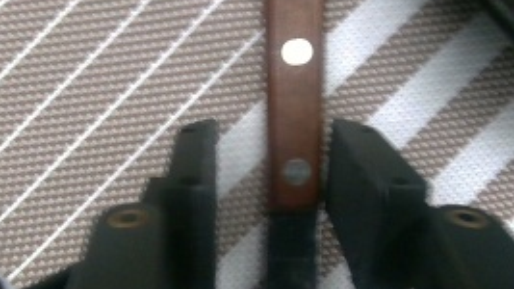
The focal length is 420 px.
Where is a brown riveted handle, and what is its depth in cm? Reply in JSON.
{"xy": [293, 149], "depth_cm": 9.4}
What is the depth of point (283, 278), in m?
0.098
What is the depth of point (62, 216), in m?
0.107
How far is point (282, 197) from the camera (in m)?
0.096
